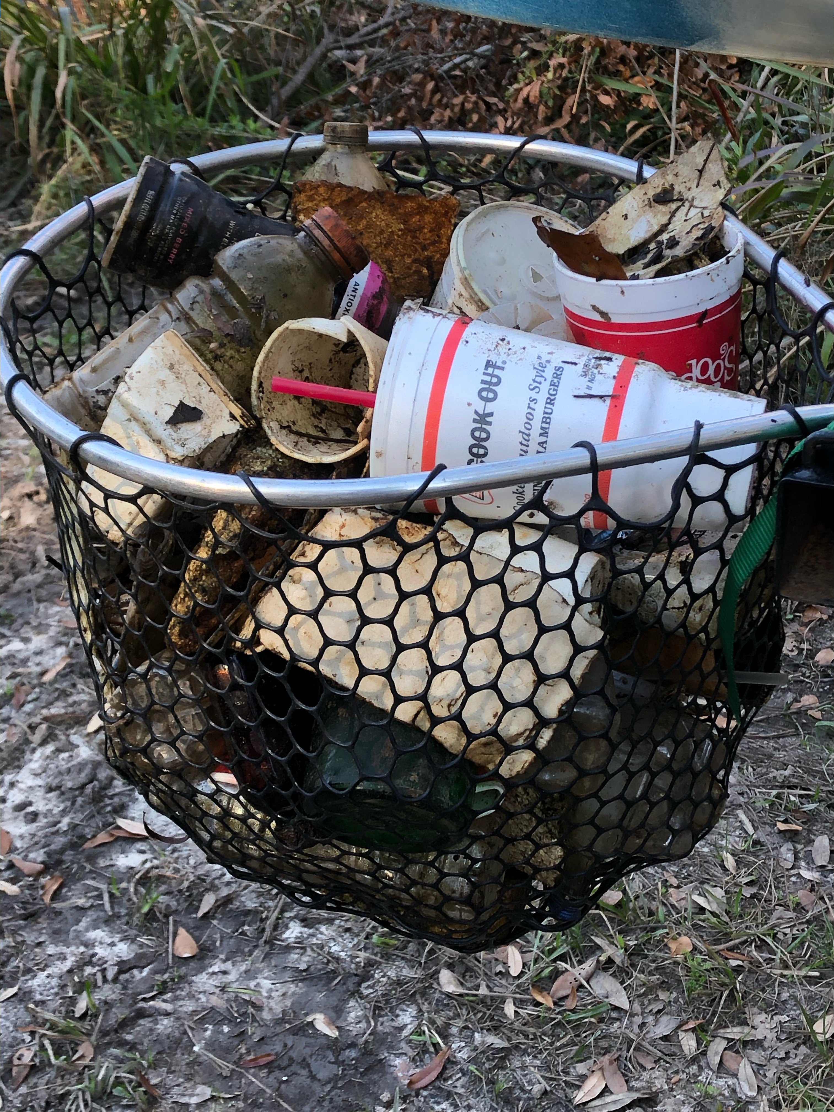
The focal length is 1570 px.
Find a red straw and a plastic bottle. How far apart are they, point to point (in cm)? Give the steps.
Red straw: pixel (324, 393), depth ≈ 69.0 cm
Plastic bottle: pixel (227, 313), depth ≈ 76.8 cm
Difference in the image plane ≈ 7.0 cm
Depth difference = 76.8 − 69.0 = 7.8 cm
Distance = √(difference in the image plane² + depth difference²) = √(7.0² + 7.8²) = 10.5 cm
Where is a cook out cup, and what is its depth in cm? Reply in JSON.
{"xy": [537, 416], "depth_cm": 64.5}
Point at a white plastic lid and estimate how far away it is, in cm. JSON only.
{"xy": [508, 253], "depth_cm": 80.6}
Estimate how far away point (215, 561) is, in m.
0.68
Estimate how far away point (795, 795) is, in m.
0.99
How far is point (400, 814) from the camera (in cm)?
66.9
